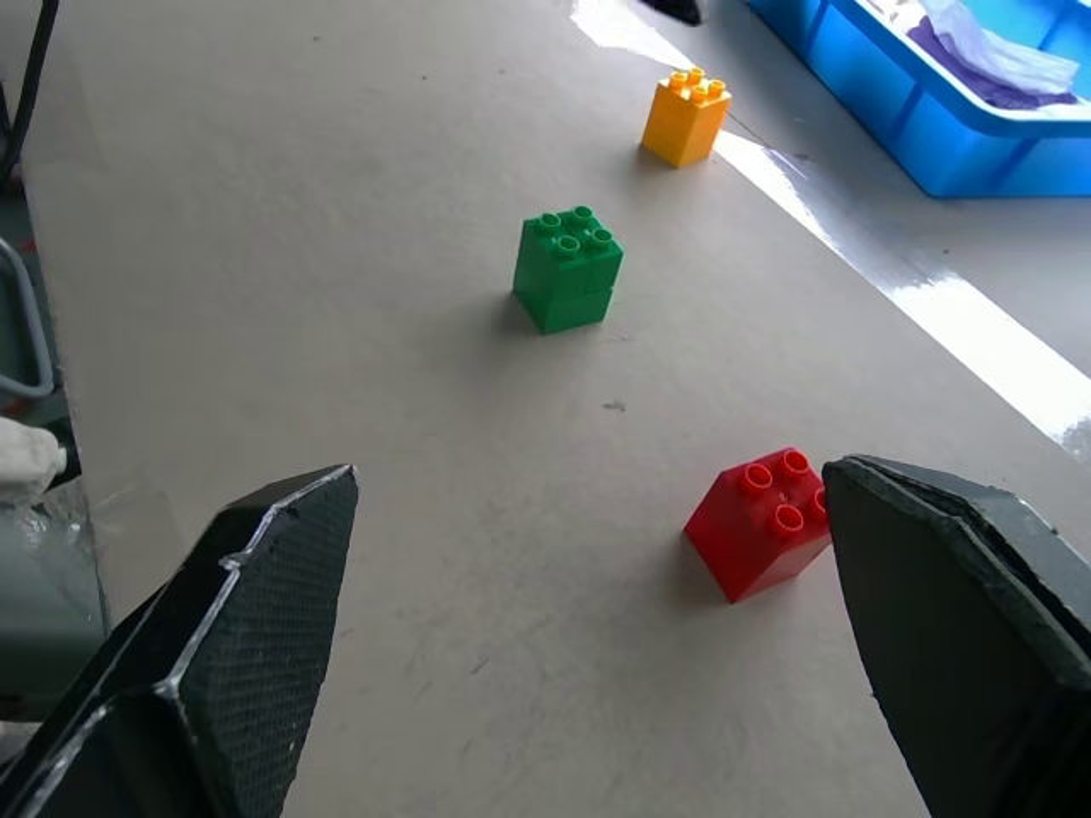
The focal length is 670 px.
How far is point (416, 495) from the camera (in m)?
0.22
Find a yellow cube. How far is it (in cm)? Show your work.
Position in the image: (682, 116)
Endpoints: (673, 166), (700, 68)
Size in the image = √((700 − 673)² + (166 − 68)²) = 102 px
Physical size ≈ 5.1 cm
Distance from the camera = focal length × physical size / size in the image = 670 × 5.1 / 102 = 33.5 cm
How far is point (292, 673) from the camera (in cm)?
7.8
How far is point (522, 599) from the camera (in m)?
0.20
